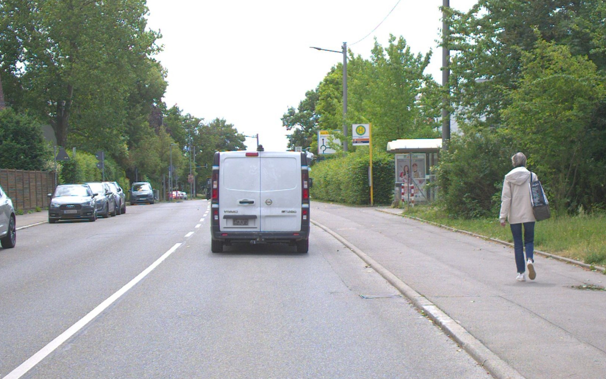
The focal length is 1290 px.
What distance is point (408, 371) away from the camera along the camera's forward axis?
392 inches

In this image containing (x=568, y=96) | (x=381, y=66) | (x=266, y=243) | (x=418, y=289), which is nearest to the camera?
(x=418, y=289)

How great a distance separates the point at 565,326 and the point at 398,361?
8.15 feet

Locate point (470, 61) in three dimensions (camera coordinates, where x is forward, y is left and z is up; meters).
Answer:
(35.02, -4.54, 3.45)

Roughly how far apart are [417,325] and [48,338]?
3692 mm

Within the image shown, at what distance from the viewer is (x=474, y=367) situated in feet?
33.5

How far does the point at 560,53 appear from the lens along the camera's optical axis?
28920 millimetres

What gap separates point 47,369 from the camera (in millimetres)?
9993

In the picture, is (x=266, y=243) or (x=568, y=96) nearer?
(x=266, y=243)

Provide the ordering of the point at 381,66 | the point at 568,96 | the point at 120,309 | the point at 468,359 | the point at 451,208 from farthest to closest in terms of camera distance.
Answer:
the point at 381,66
the point at 451,208
the point at 568,96
the point at 120,309
the point at 468,359

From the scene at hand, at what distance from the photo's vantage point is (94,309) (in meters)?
14.4

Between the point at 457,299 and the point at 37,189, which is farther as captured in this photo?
the point at 37,189

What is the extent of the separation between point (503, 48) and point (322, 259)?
14.5 m

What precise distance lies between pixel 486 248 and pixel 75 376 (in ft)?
52.7

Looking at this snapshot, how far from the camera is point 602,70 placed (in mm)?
29113

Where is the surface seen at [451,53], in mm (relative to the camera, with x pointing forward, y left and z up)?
(38392, -4417, 4008)

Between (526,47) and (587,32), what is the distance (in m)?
2.46

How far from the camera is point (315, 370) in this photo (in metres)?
9.99

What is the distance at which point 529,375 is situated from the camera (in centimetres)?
953

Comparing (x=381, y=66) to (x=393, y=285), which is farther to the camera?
(x=381, y=66)

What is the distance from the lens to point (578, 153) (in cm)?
3417

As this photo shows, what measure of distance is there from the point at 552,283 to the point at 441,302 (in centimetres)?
298

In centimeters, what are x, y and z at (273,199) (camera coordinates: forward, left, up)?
(2311, 53, -18)
